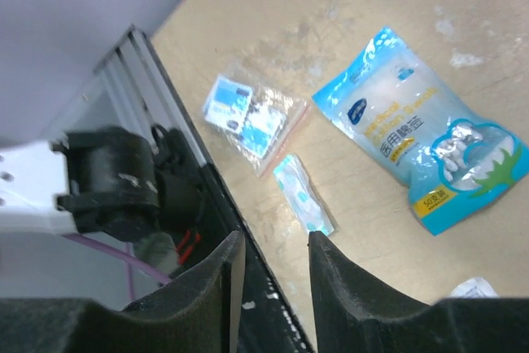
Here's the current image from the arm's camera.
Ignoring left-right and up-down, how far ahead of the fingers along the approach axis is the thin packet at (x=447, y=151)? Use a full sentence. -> The gripper's remaining advance to be level with the thin packet at (x=447, y=151) is 11.6 centimeters.
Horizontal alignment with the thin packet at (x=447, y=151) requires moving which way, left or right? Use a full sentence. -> Relative to my fingers, the thin packet at (x=447, y=151) is on my right.
